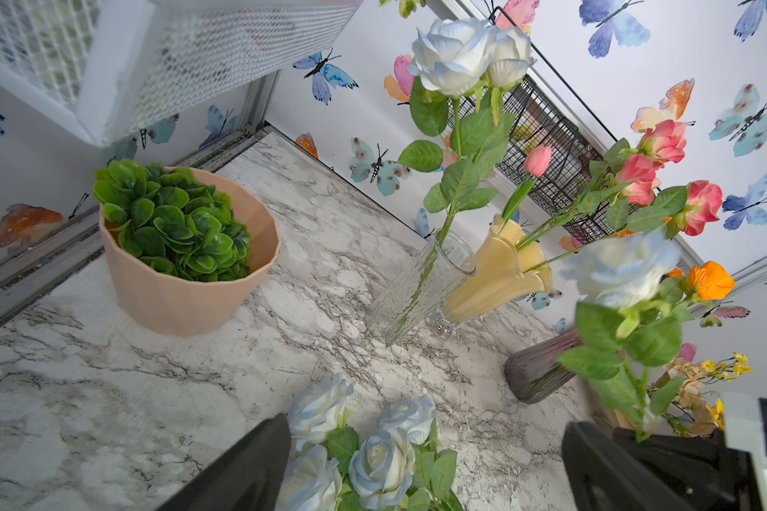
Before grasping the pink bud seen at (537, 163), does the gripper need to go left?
no
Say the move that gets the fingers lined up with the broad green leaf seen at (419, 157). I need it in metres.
Roughly 0.006 meters left and 0.040 meters up.
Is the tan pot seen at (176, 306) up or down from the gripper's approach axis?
In the gripper's frame, the vertical direction toward the tan pot seen at (176, 306) is down.
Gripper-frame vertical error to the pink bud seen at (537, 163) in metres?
Roughly 0.015 meters up.
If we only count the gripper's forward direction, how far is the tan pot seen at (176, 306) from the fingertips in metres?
Estimated 0.164 meters.
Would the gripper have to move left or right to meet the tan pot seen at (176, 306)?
Left for the tan pot seen at (176, 306).
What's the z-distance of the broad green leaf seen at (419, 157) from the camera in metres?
The broad green leaf seen at (419, 157) sits about 0.329 meters away.
